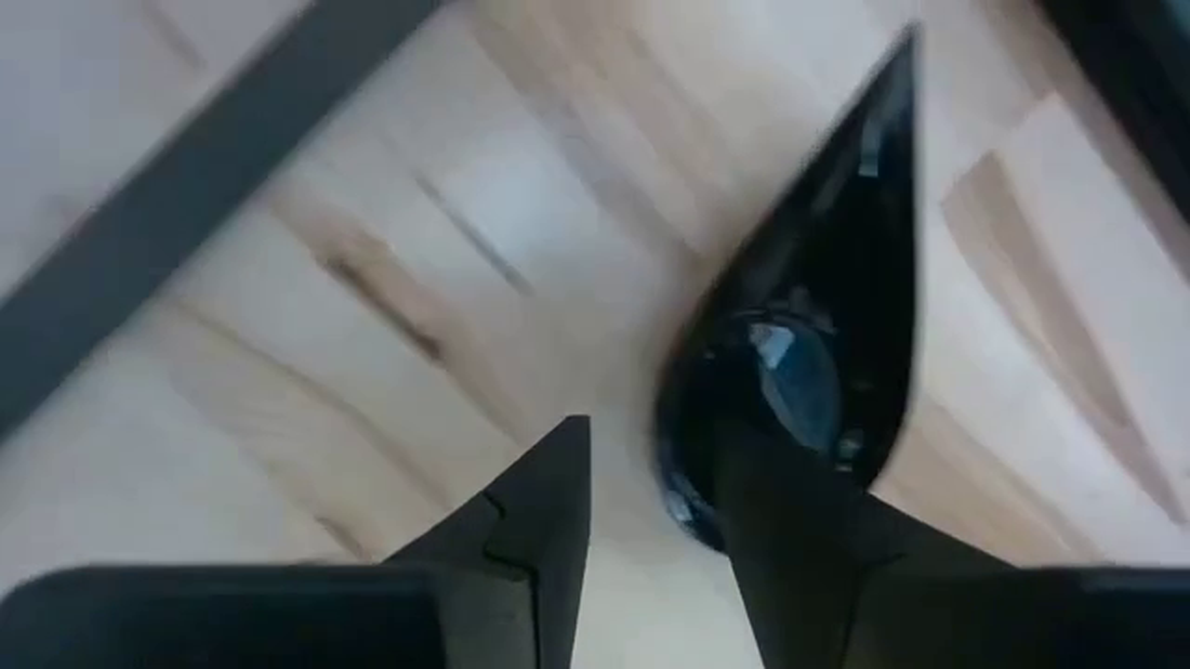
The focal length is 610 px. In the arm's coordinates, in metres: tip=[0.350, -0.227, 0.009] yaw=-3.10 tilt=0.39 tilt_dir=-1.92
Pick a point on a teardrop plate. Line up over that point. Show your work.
Teardrop plate: at (809, 354)
Where the gripper would land: (643, 431)
Offset right in the picture ≈ 0.031 m
Offset up in the picture ≈ 0.015 m
Picture right, in the arm's axes = (cos(yaw), sin(yaw)) = (cos(-3.10), sin(-3.10)) = (-0.999, -0.042)
Picture up, in the arm's axes = (-sin(yaw), cos(yaw)) = (0.042, -0.999)
Move = offset right × picture right + offset up × picture up = 0.031 × (-0.999, -0.042) + 0.015 × (0.042, -0.999) = (-0.030, -0.016) m
Target = tip + move = (0.350, -0.227) + (-0.030, -0.016) = (0.320, -0.243) m
Length of the move = √((-0.030)² + (-0.016)²) = 0.034 m
Lined up to begin with (within 0.02 m)? 0.034 ≥ 0.02, so no
